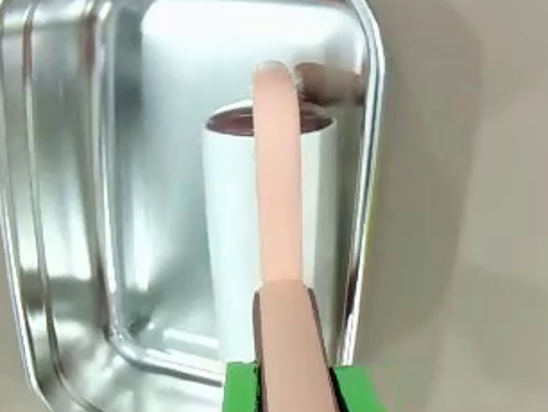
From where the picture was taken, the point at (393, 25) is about 21 cm away.
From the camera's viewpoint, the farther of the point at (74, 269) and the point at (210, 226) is the point at (74, 269).
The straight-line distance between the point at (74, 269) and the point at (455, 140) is 16 cm.
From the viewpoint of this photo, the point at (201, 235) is 26 cm away.
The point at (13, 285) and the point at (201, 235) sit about 8 cm from each other.
